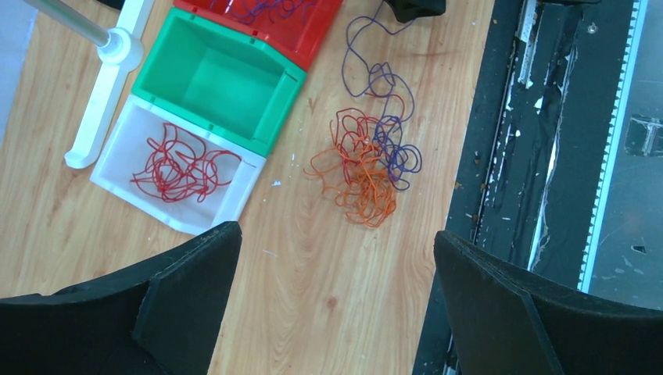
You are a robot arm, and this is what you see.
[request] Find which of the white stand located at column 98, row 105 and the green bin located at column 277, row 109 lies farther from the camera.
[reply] The white stand is further.
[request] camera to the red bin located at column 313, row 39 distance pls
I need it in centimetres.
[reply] Estimated at 42.6 cm.
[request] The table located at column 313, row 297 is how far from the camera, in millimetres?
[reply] 436 mm or so.
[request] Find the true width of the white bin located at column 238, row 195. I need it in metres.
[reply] Close to 0.117 m.
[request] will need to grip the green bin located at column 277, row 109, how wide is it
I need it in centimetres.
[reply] Around 12.0 cm across.
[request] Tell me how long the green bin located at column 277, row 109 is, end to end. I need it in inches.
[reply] Around 7.3 in long.
